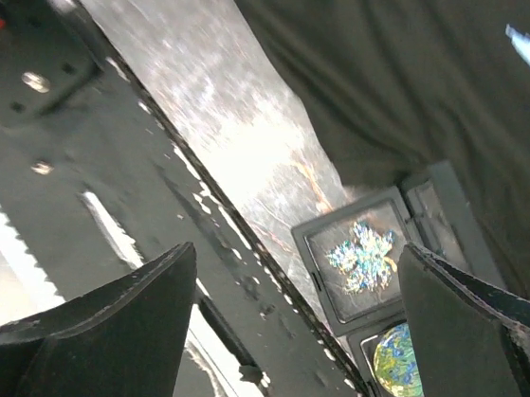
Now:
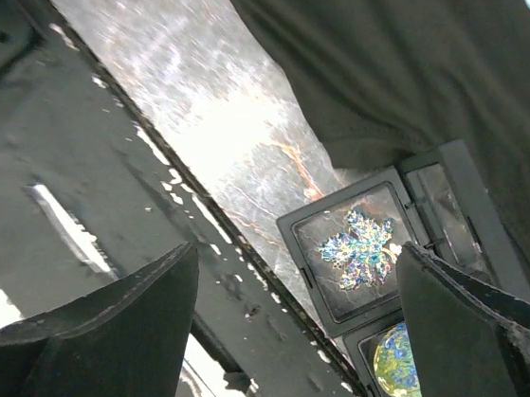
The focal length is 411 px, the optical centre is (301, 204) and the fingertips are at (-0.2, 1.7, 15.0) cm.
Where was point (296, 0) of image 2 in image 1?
[313, 42]
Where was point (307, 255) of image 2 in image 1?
[317, 262]
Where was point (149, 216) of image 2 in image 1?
[180, 223]
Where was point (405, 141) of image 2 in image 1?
[405, 164]
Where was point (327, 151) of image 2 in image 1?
[337, 170]
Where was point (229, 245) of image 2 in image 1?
[249, 251]
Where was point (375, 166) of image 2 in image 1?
[379, 185]
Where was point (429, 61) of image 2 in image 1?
[427, 94]
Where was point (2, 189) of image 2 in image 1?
[59, 195]
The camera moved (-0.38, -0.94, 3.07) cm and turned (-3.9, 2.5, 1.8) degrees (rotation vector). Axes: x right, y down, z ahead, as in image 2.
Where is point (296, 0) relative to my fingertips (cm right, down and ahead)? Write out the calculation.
Match in image 1: (313, 42)
Lens distortion: small
Corrected for the turn = (313, 42) rotated by (3.9, -2.5, -1.8) degrees = (289, 9)
Shift in y = 9 − 0 = 9 px, too small to triangulate
Estimated depth ≈ 21.1 cm
Right of the camera = (x − centre x) × depth ÷ focal length = (296 − 301) × 21.1 ÷ 411 = -0.3 cm
Down from the camera = (y − centre y) × depth ÷ focal length = (0 − 204) × 21.1 ÷ 411 = -10.5 cm
From the fingertips = (right, down, depth) − fingertips = (-0.3, -10.5, 21.1) − (-0.2, 1.7, 15.0) = (-0.1, -12.2, 6.1) cm
Would closing now pinch that exact spot? no
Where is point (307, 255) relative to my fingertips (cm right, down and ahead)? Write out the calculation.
Match in image 1: (317, 262)
Lens distortion: small
Corrected for the turn = (317, 262) rotated by (3.9, -2.5, -1.8) degrees = (300, 233)
Shift in y = 233 − 255 = -22 px
Pixels from centre = 233 − 204 = 29 px
Depth = (focal length × move down − pixels from centre × move ahead) ÷ shift = (411 × (-0.94) − 29 × 3.07) ÷ (-22) = (-386.34 − 89.03) ÷ (-22) = -475.37 ÷ (-22) = 21.6 cm
Right of the camera = (x − centre x) × depth ÷ focal length = (307 − 301) × 21.6 ÷ 411 = 0.3 cm
Down from the camera = (y − centre y) × depth ÷ focal length = (255 − 204) × 21.6 ÷ 411 = 2.7 cm
From the fingertips = (right, down, depth) − fingertips = (0.3, 2.7, 21.6) − (-0.2, 1.7, 15.0) = (0.5, 1.0, 6.6) cm
Would closing now pinch that exact spot? no
